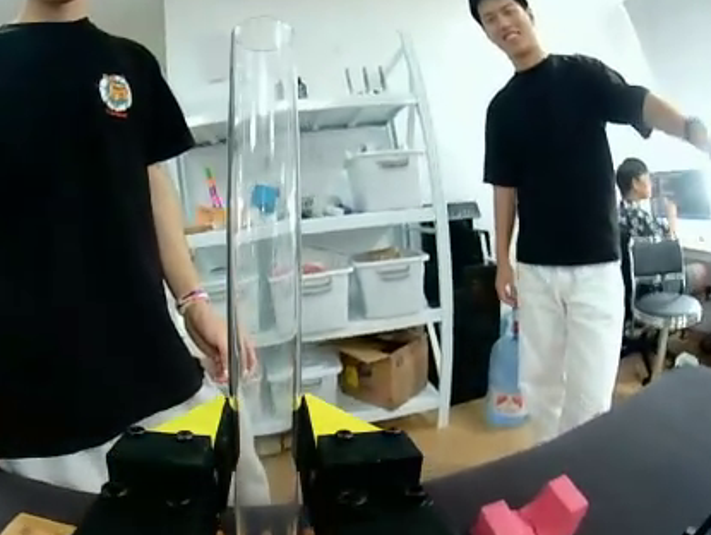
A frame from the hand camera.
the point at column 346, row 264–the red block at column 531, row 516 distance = 116.9 cm
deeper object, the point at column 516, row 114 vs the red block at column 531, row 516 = The point at column 516, row 114
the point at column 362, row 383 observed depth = 156.3 cm
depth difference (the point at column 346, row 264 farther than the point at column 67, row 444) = 106.3 cm
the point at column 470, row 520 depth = 24.0 cm
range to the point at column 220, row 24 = 158.8 cm
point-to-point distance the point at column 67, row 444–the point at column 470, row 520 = 43.1 cm
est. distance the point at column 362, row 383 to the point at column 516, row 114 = 122.9 cm
